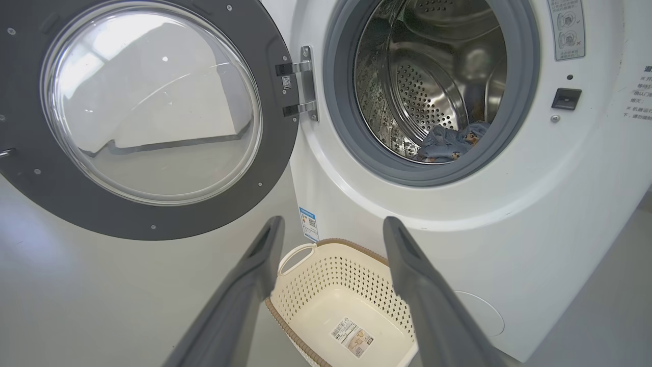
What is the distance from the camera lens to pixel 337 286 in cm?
59.9

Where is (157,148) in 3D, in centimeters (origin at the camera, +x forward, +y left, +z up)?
(38.1, 26.0, 5.1)

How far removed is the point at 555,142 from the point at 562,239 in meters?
0.118

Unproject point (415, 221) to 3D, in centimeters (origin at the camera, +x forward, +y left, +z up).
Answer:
(45.3, -16.4, -7.3)

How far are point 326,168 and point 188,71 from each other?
30.6 cm

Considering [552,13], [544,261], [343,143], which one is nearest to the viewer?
[552,13]

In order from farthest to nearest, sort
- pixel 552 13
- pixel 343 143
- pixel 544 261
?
1. pixel 343 143
2. pixel 544 261
3. pixel 552 13

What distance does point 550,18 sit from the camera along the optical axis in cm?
23.3

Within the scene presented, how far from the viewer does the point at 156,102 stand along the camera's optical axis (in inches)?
14.09

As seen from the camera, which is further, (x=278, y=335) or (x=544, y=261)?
(x=278, y=335)

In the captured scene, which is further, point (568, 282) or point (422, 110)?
point (422, 110)

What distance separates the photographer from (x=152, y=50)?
1.089 feet

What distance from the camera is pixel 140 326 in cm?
56.0

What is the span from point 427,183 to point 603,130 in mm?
215

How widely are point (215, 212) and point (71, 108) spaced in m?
0.257

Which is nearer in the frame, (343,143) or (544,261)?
(544,261)

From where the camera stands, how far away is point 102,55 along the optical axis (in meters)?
0.308

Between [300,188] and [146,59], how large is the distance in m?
0.409

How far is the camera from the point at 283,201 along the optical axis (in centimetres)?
96.2

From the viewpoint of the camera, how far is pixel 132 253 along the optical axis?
0.782 m

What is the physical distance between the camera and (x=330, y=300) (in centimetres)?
57.7

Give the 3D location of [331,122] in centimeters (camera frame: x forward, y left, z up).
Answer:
(49.8, -1.4, 11.8)

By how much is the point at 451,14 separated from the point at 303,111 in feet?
1.327
